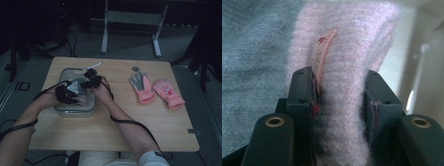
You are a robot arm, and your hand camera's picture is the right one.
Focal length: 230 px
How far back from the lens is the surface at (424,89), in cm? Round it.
It's 16 cm away.
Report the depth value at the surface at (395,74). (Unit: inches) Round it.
That's 6 in.
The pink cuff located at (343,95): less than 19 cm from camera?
Yes
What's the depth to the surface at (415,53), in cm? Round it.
Depth: 17 cm.
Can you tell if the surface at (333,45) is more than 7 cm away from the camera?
Yes
